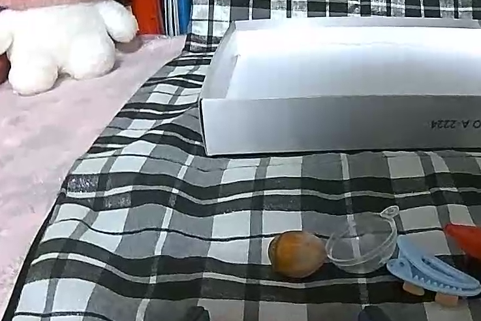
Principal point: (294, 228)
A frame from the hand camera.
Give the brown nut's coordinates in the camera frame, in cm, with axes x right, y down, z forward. 0.5, 2.1, 19.2
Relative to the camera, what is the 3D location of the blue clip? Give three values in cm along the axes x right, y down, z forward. 5.6, 2.9, 17.7
